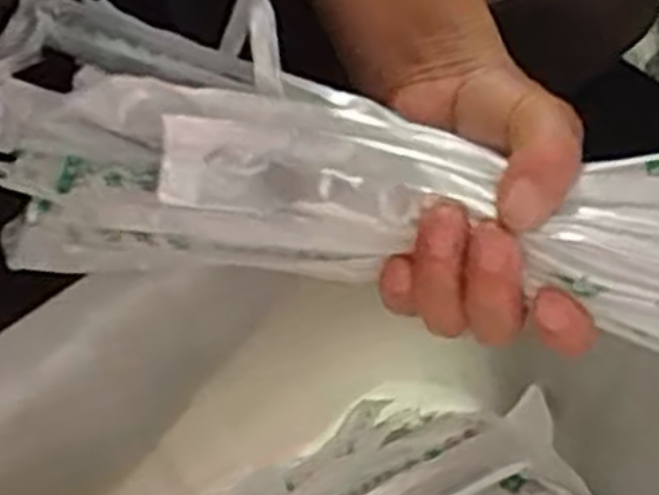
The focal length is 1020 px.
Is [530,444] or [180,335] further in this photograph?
[530,444]

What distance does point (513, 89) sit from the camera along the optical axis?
335 millimetres

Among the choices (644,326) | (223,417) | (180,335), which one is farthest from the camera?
(223,417)

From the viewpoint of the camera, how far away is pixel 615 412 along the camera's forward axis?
47.2cm

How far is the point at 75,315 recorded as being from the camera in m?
0.36

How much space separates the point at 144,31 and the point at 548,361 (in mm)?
251

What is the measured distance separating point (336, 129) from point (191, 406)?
18.0cm

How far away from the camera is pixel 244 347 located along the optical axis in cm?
43.4

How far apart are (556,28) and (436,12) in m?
0.09

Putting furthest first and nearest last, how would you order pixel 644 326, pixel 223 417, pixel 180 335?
pixel 223 417 → pixel 180 335 → pixel 644 326

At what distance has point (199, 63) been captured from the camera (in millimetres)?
347

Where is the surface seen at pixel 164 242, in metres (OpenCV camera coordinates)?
(-0.054, -0.002, 0.354)

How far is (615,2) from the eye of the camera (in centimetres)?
41.2

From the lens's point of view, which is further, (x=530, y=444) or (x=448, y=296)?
(x=530, y=444)

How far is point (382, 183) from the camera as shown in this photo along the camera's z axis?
1.033ft

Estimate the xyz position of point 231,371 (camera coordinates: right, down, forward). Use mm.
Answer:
(-40, 53, 447)

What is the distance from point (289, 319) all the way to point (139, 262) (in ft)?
0.30

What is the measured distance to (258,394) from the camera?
0.48 meters

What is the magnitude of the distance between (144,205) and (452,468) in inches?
9.69

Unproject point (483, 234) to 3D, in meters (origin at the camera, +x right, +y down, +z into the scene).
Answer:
(0.046, -0.004, 0.301)

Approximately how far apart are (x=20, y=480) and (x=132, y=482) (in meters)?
0.08

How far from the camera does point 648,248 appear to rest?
0.29 meters
